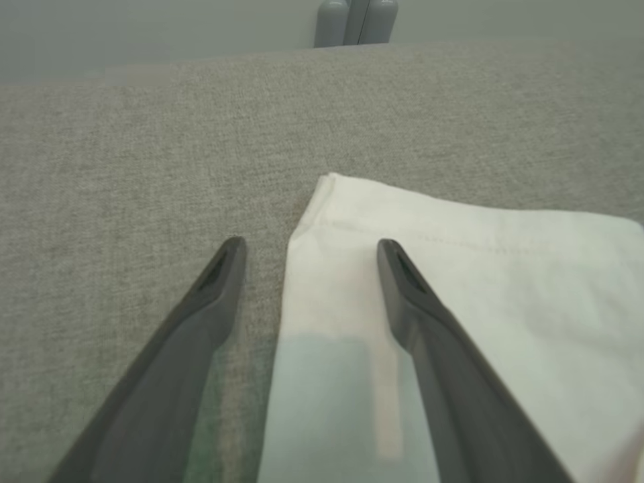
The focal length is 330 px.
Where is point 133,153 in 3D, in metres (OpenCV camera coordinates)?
(-0.075, -0.035, 0.123)

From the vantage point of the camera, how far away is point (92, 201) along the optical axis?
0.365 ft

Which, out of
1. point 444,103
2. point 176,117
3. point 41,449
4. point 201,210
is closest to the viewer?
point 41,449

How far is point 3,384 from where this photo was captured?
8.3cm

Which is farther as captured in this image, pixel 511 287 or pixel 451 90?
pixel 451 90

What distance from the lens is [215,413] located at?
0.088 meters

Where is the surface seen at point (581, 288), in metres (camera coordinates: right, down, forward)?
(0.090, 0.016, 0.117)

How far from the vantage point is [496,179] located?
5.42 inches

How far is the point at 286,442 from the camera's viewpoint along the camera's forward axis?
8.6cm

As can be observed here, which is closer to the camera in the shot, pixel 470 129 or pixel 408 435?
pixel 408 435

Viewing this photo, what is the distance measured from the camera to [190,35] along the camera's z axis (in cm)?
38.6

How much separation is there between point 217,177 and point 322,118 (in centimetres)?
5.6

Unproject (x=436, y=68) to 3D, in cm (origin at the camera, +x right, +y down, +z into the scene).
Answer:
(6.1, -9.2, 17.4)

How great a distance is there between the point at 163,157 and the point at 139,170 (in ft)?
0.034

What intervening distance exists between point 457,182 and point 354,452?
103 mm

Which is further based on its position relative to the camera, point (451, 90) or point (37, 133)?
point (451, 90)

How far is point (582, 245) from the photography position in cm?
12.5

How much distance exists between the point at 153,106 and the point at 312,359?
0.126 metres

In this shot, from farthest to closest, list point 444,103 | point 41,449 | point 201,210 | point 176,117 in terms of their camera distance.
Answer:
point 444,103
point 176,117
point 201,210
point 41,449

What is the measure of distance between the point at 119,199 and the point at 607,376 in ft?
0.564

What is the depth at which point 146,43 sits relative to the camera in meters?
0.379

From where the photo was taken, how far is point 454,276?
11.7cm

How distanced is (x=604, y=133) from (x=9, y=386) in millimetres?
256
